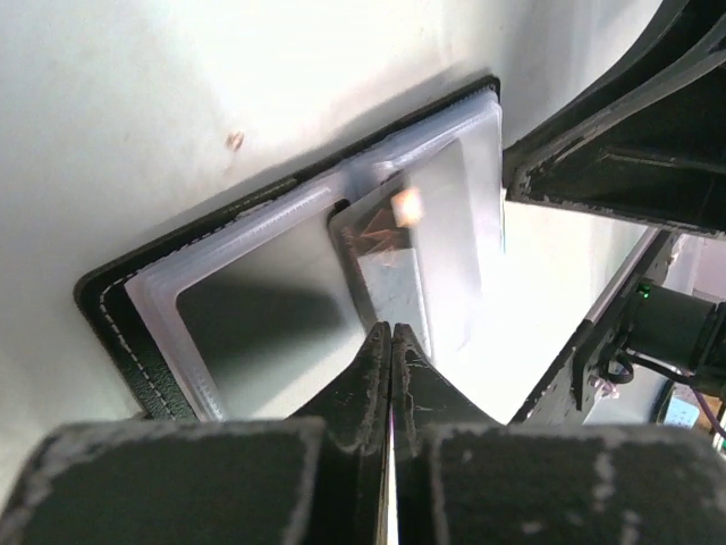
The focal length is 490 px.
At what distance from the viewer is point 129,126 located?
0.338 ft

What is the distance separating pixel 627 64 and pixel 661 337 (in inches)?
11.01

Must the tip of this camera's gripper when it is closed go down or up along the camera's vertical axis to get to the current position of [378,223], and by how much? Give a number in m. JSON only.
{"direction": "up", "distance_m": 0.033}

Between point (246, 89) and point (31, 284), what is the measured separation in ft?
0.203

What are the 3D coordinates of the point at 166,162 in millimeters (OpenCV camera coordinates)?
(-43, -24, 110)

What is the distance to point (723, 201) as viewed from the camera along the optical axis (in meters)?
0.166

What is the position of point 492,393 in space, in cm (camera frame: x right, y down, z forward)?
(7.6, 7.1, 28.0)

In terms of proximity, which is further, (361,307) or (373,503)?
(361,307)

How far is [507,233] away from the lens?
9.18 inches

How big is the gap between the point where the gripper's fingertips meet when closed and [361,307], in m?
0.014

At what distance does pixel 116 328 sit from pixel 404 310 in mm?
88

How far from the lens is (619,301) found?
1.296 ft

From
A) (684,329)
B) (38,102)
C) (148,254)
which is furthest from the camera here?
(684,329)

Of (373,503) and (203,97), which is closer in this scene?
(373,503)

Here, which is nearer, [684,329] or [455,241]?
[455,241]

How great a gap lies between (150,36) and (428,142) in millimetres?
81

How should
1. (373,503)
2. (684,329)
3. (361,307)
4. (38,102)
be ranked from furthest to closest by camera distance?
(684,329), (361,307), (38,102), (373,503)

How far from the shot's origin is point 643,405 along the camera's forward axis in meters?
0.675

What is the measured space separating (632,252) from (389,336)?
35.4 centimetres

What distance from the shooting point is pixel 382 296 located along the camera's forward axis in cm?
15.6

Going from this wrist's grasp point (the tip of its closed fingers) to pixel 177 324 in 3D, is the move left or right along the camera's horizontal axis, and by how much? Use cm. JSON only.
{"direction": "left", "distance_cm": 5.2}

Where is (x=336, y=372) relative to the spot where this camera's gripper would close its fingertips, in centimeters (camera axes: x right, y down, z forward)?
(-1.8, 1.5, 1.3)

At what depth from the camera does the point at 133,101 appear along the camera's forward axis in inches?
4.01

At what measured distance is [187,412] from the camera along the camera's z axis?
12.5 centimetres

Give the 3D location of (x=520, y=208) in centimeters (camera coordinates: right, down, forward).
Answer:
(7.7, -3.1, 23.4)

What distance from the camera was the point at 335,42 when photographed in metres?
0.132
